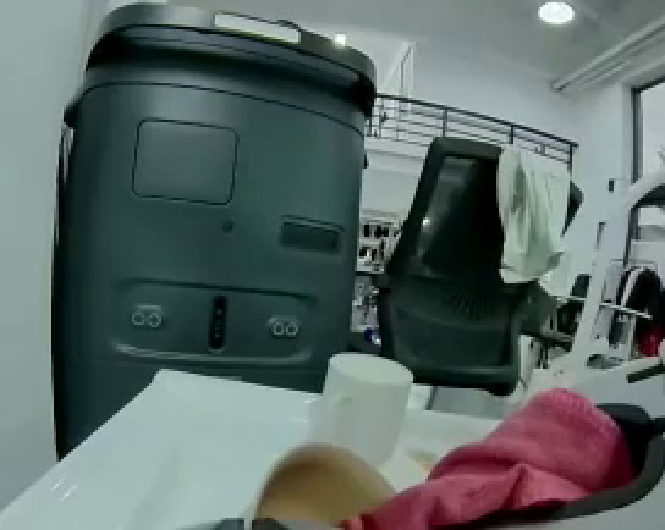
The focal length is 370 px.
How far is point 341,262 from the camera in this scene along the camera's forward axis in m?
0.691

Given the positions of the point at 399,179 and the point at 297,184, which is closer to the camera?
the point at 297,184

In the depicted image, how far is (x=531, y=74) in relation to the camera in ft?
20.876

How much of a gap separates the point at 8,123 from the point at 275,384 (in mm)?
567

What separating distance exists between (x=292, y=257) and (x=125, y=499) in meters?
0.476

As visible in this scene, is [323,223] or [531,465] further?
[323,223]

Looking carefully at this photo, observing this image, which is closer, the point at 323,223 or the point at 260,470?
the point at 260,470

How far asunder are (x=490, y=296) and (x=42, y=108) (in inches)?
43.08

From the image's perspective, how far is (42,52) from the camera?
0.366 m

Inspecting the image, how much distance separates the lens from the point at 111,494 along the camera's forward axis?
199mm

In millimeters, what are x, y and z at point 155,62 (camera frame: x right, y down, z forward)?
(-262, -338, 528)

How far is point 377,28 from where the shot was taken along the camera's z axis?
224.08 inches

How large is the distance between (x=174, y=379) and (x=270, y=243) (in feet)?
0.953

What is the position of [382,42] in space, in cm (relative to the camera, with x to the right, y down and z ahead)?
(92.0, -360.7, 590.5)

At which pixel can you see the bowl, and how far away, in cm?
(309, 489), 13.9 cm

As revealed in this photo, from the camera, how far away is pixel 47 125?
0.402 metres

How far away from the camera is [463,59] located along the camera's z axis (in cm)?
620.3

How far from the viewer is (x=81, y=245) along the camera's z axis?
19.76 inches
